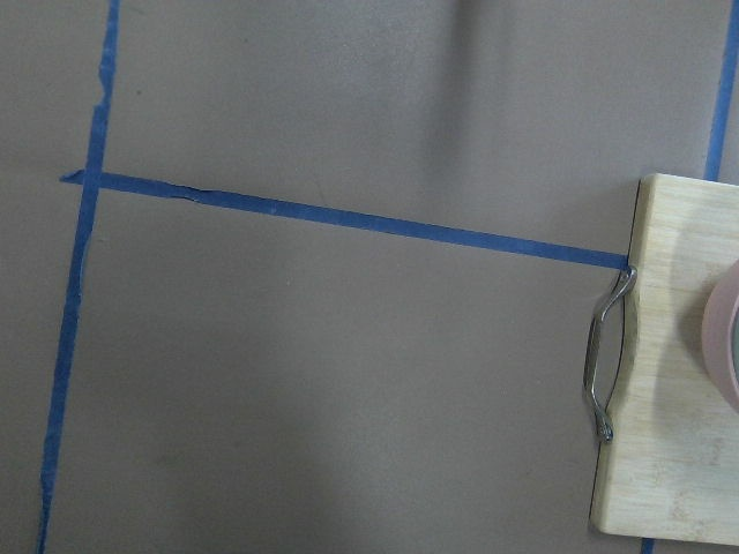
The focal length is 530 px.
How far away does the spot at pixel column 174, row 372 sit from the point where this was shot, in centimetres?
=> 34.1 centimetres or so.
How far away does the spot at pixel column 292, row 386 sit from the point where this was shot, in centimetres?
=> 34.7 centimetres or so.
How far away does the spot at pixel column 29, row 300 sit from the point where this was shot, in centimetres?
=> 33.3 centimetres or so.
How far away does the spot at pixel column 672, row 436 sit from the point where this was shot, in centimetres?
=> 35.1 centimetres or so.
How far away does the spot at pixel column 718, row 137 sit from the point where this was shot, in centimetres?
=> 36.2 centimetres or so.
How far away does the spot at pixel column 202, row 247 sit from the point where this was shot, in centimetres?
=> 33.9 centimetres or so.
